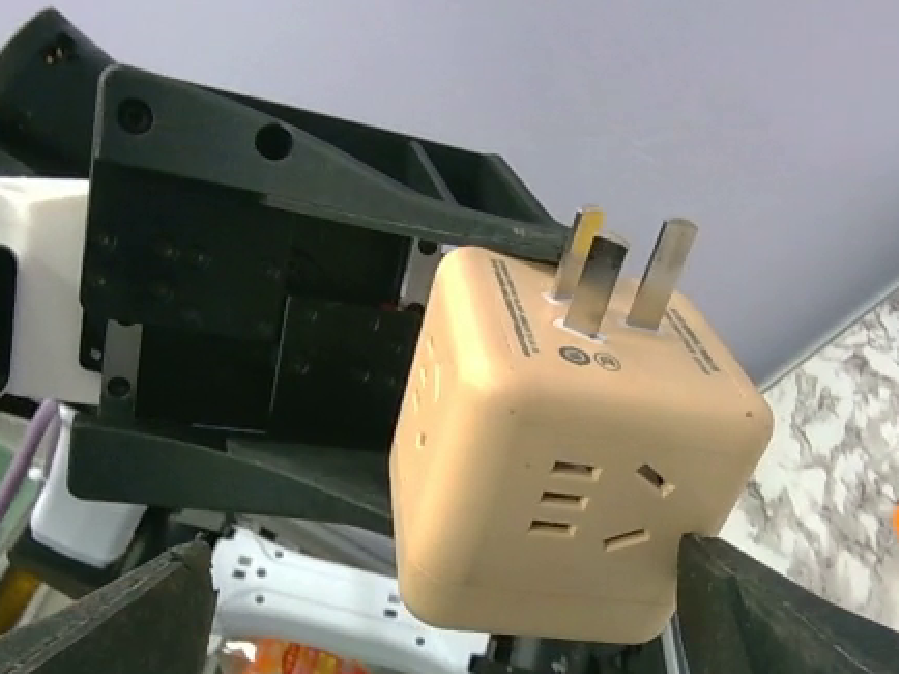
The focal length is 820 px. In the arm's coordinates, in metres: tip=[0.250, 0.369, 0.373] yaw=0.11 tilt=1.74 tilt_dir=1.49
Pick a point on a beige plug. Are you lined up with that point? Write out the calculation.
Beige plug: at (583, 428)
Where the gripper would land if lowered straight down: (448, 556)
Offset right in the image ≈ 0.039 m
Offset up in the image ≈ -0.006 m (measured parallel to the ground, though from here the point appears above the landing spot)
Image right, in the arm's axes = (cos(yaw), sin(yaw)) = (cos(0.11), sin(0.11)) = (0.994, 0.110)
Image up, in the arm's axes = (-sin(yaw), cos(yaw)) = (-0.110, 0.994)
Move = offset right * image right + offset up * image up = 0.039 * (0.994, 0.110) + (-0.006) * (-0.110, 0.994) = (0.039, -0.002) m
Goal = tip + move = (0.250, 0.369) + (0.039, -0.002) = (0.289, 0.367) m
Length of the move = sqrt(0.039^2 + (-0.002)^2) = 0.039 m
Lined up (within 0.02 m)? 0.039 >= 0.02, so no
